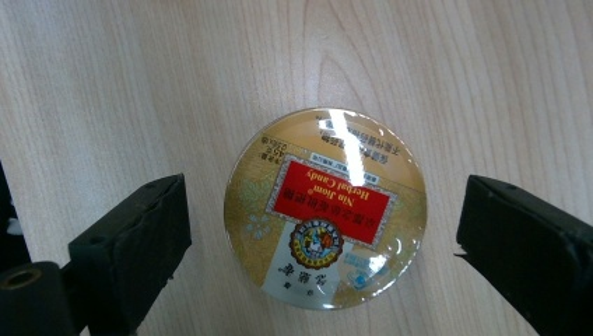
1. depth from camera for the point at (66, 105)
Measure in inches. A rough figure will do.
5 in
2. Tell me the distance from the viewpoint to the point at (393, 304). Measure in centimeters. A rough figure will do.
13 cm
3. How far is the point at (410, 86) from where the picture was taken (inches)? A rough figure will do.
5 in
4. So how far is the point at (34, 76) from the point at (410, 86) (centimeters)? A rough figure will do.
15 cm
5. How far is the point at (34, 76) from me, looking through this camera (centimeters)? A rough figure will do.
12 cm
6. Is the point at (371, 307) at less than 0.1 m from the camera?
no
